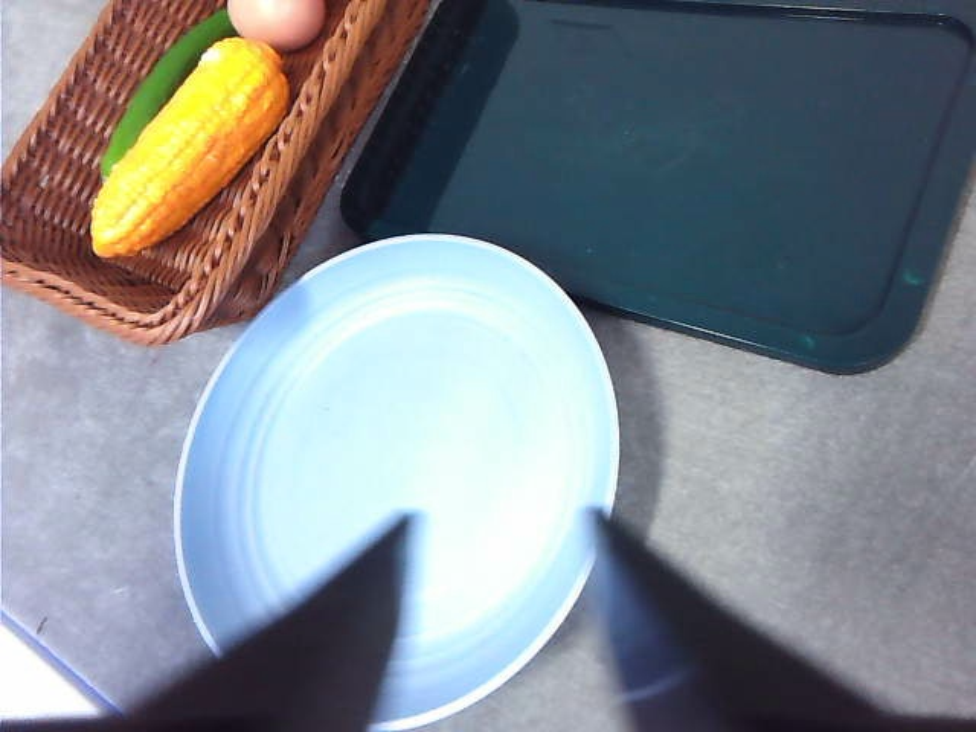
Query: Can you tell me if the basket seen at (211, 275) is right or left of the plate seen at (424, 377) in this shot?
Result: Left
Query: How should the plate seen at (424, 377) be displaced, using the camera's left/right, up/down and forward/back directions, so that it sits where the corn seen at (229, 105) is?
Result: Left 10.2 cm, up 13.6 cm, forward 4.0 cm
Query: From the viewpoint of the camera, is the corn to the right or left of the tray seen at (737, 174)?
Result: Left
